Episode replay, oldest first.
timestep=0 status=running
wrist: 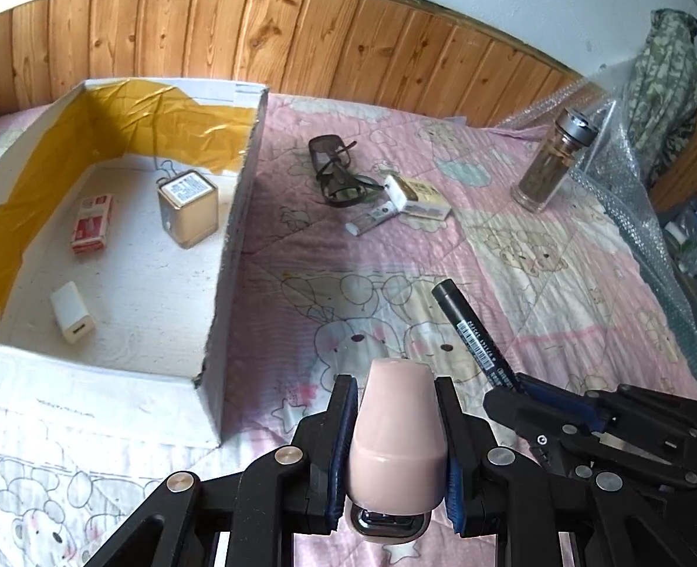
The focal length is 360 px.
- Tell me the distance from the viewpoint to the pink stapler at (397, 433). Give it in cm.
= 8.1
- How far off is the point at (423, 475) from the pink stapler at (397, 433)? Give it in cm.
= 1.2
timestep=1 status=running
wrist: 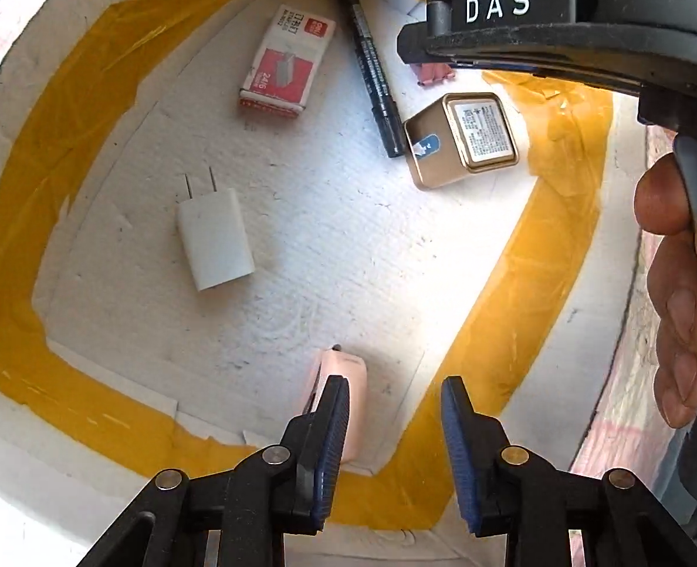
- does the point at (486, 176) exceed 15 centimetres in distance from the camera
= yes
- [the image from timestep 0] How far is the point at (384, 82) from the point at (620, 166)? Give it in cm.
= 60.4
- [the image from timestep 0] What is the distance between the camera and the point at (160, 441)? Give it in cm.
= 20.9
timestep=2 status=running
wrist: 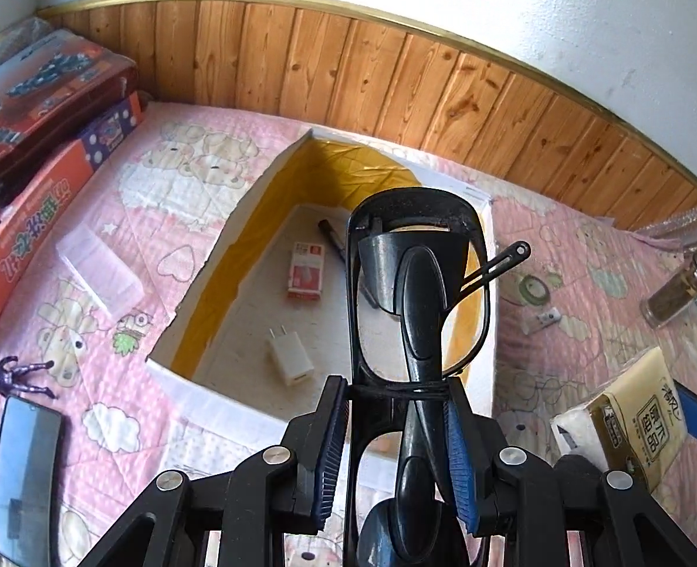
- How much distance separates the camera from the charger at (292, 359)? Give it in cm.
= 32.1
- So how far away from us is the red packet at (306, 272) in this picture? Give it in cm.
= 38.8
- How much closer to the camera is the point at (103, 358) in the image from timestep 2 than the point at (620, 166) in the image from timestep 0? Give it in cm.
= 37.0
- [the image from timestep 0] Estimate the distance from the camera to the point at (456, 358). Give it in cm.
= 31.8
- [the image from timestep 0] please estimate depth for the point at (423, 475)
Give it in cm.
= 7.3
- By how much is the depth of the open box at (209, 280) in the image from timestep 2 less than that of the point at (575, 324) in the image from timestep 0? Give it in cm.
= 11.1
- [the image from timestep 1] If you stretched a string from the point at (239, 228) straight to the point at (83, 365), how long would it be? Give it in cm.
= 10.9
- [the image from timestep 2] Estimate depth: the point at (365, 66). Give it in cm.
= 52.0
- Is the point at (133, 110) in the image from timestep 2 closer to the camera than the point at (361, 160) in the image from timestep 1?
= no
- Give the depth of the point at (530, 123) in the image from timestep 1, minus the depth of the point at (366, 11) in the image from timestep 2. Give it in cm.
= -21.0
